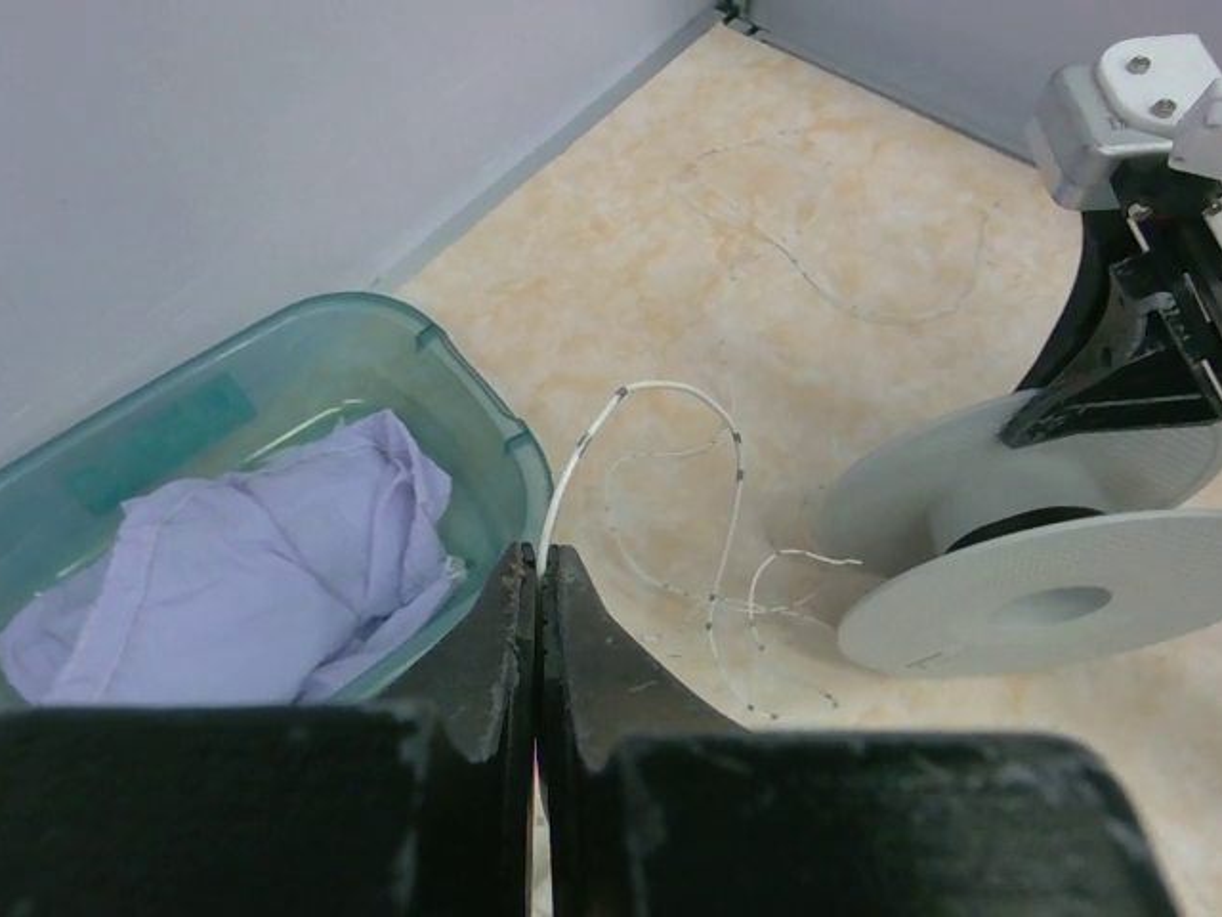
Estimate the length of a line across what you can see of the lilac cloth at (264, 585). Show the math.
Physical span ≈ 26.0 cm
Edges: (4, 673), (436, 527)
Span in the image = √((436 - 4)² + (673 - 527)²) = 456 px
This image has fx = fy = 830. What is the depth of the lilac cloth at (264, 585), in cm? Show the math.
Distance = focal length · physical span / span in the image = 830 · 26.0 / 456 = 47.3 cm
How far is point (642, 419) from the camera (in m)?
0.585
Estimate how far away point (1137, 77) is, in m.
0.241
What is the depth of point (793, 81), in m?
0.750
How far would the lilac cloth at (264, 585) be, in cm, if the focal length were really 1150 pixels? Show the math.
Distance = focal length · physical span / span in the image = 1150 · 26.0 / 456 = 65.6 cm
